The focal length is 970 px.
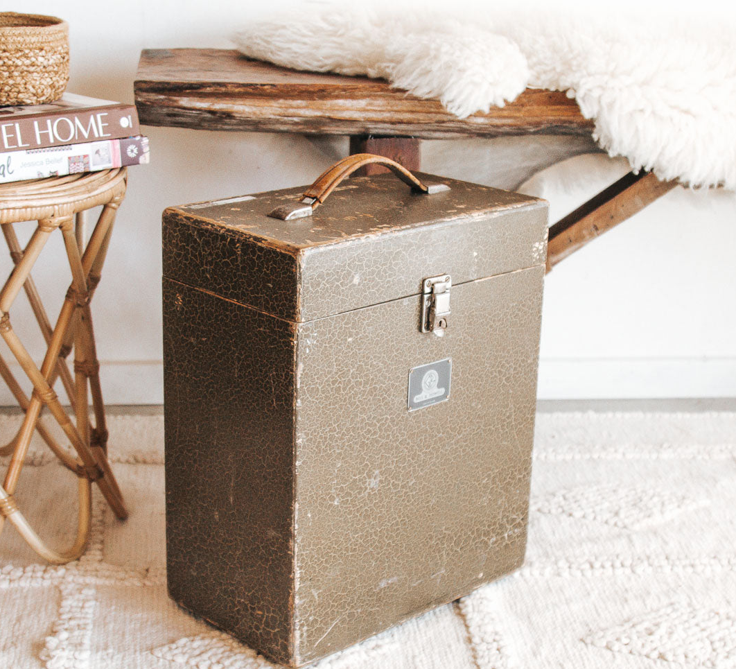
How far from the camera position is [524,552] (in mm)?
1183

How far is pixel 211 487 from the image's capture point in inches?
39.5

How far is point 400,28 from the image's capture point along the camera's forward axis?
1.30 meters

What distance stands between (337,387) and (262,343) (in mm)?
83

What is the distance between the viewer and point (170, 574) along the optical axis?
109cm

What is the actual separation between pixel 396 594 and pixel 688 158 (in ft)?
2.10

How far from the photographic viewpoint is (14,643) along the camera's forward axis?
1027 millimetres

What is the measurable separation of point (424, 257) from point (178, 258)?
0.24 metres

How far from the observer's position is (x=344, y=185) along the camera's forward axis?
3.57 ft

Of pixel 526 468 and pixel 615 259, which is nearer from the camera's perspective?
pixel 526 468

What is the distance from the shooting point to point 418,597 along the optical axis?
3.50 feet

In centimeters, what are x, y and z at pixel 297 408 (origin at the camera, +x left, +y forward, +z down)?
(7, 90, 7)

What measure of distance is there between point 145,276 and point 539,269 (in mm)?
763

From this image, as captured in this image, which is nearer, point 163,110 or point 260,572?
point 260,572

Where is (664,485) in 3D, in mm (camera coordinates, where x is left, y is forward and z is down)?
(-440, 1427, 224)

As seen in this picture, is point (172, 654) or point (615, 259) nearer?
point (172, 654)

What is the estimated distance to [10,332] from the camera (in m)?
1.05

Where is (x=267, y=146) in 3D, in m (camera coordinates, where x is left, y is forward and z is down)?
(0.16, 1.54, -0.30)

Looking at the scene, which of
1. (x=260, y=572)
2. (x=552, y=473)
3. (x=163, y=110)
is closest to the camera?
(x=260, y=572)

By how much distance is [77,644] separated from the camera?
3.35ft

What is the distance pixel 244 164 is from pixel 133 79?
209 mm

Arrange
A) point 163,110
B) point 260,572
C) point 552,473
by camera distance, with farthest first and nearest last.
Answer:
point 552,473 > point 163,110 > point 260,572

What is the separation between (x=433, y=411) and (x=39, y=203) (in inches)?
18.0
